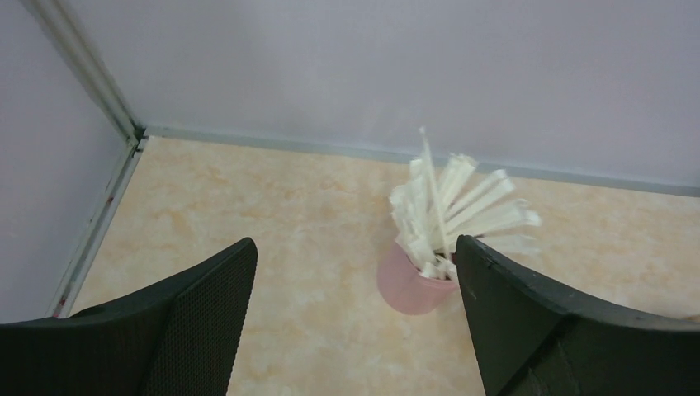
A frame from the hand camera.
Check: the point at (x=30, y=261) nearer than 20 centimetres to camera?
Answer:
No
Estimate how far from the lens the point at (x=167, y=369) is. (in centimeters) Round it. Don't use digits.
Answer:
Eight centimetres
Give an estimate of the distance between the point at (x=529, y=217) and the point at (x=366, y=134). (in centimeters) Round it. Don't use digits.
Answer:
Thirty-five centimetres
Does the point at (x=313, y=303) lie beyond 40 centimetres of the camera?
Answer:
Yes
